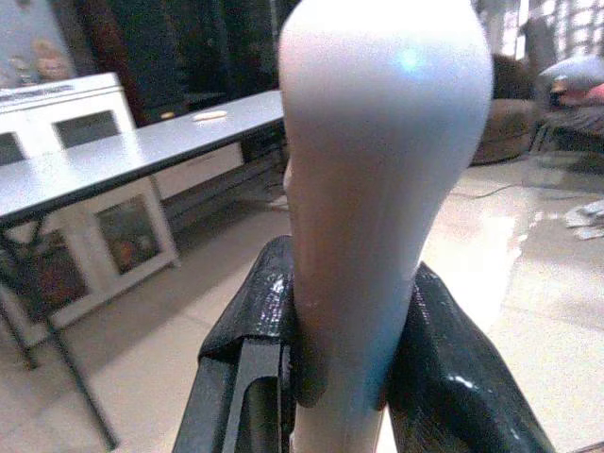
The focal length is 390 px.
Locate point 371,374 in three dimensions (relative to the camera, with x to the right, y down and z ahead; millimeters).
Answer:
(12, 26, 67)

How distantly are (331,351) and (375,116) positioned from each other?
0.039 m

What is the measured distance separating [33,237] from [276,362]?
3.346ft

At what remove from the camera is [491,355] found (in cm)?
6.1

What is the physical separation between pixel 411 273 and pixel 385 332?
11mm

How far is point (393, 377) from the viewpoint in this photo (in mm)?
70

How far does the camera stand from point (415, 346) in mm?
63

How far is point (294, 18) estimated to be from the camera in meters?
0.062

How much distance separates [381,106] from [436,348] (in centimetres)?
3.8

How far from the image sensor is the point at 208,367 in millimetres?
63

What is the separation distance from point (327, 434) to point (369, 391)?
0.018 meters

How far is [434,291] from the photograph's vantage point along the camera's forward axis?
0.070 m

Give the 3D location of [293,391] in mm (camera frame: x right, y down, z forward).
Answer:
(-2, 28, 64)

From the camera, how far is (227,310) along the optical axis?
0.228ft

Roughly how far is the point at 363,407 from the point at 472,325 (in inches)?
1.02

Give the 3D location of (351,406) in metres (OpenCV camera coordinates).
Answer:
(0.009, 0.034, 0.072)

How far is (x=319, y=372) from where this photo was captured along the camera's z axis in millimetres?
68

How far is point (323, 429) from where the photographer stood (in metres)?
0.079
